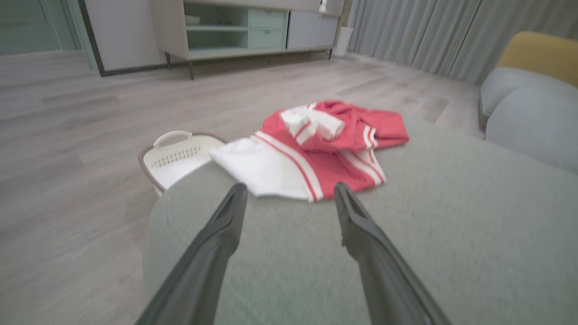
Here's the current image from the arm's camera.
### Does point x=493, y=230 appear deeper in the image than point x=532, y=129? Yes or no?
No

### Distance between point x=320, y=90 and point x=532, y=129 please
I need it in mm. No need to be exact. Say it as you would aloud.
One thousand three hundred thirty-four millimetres

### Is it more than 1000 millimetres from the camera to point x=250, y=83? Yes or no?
Yes

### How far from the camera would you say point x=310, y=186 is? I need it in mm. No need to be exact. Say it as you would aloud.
Two hundred twenty-two millimetres

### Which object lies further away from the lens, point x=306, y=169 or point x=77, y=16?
Point x=77, y=16

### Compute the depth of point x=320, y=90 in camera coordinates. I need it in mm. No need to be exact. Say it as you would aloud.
One thousand seven hundred sixty-three millimetres

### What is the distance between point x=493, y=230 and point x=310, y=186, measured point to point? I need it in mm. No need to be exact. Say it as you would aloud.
One hundred seventy-three millimetres

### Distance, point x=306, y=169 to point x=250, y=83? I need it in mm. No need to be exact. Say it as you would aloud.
One thousand six hundred forty-two millimetres

